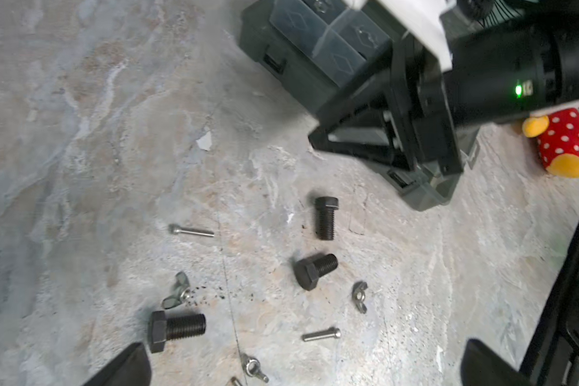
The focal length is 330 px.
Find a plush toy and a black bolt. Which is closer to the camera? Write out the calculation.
Plush toy: pixel (572, 157), depth ≈ 47.2 cm
Black bolt: pixel (185, 326), depth ≈ 25.2 cm
Depths: 25.2 < 47.2
Answer: black bolt
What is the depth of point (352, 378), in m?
0.295
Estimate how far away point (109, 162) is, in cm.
29.0
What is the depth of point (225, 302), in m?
0.281
